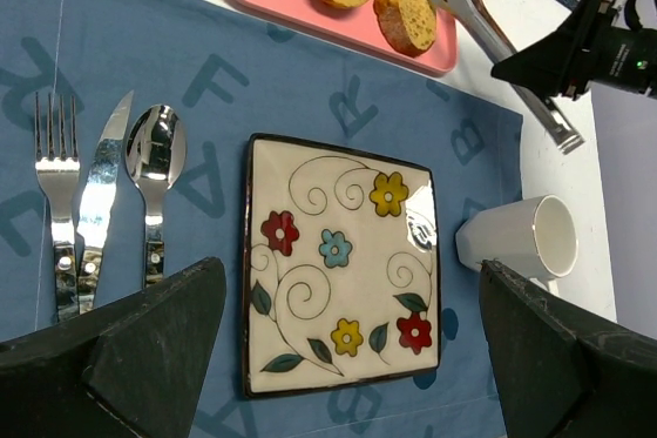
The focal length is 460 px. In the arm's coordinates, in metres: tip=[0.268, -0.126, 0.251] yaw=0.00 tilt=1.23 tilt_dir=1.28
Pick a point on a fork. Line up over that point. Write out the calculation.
Fork: pixel (59, 167)
Where the gripper would land: (152, 300)
Gap right in the picture ≈ -0.069 m
Gap up in the picture ≈ 0.084 m
Picture right, in the arm's axes = (cos(yaw), sin(yaw)) = (cos(0.00), sin(0.00)) = (1.000, 0.000)
Picture up, in the arm's axes = (-sin(yaw), cos(yaw)) = (0.000, 1.000)
Move = gap right * picture right + gap up * picture up = -0.069 * (1.000, 0.000) + 0.084 * (0.000, 1.000) = (-0.069, 0.084) m
Goal = tip + move = (0.268, -0.126) + (-0.069, 0.084) = (0.199, -0.042) m
Length of the move = sqrt((-0.069)^2 + 0.084^2) = 0.109 m
Already lined up (within 0.02 m)? 0.109 >= 0.02, so no
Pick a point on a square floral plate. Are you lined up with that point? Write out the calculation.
Square floral plate: pixel (343, 275)
Where the gripper would land: (152, 300)
Gap right in the picture ≈ 0.160 m
Gap up in the picture ≈ 0.029 m
Picture right, in the arm's axes = (cos(yaw), sin(yaw)) = (cos(0.00), sin(0.00)) = (1.000, 0.000)
Picture up, in the arm's axes = (-sin(yaw), cos(yaw)) = (0.000, 1.000)
Move = gap right * picture right + gap up * picture up = 0.160 * (1.000, 0.000) + 0.029 * (0.000, 1.000) = (0.160, 0.029) m
Goal = tip + move = (0.268, -0.126) + (0.160, 0.029) = (0.428, -0.097) m
Length of the move = sqrt(0.160^2 + 0.029^2) = 0.163 m
Lined up (within 0.02 m)? 0.163 >= 0.02, so no
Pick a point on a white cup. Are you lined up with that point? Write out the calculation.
White cup: pixel (528, 234)
Where the gripper would land: (152, 300)
Gap right in the picture ≈ 0.305 m
Gap up in the picture ≈ 0.071 m
Picture right, in the arm's axes = (cos(yaw), sin(yaw)) = (cos(0.00), sin(0.00)) = (1.000, 0.000)
Picture up, in the arm's axes = (-sin(yaw), cos(yaw)) = (0.000, 1.000)
Move = gap right * picture right + gap up * picture up = 0.305 * (1.000, 0.000) + 0.071 * (0.000, 1.000) = (0.305, 0.071) m
Goal = tip + move = (0.268, -0.126) + (0.305, 0.071) = (0.573, -0.055) m
Length of the move = sqrt(0.305^2 + 0.071^2) = 0.313 m
Lined up (within 0.02 m)? 0.313 >= 0.02, so no
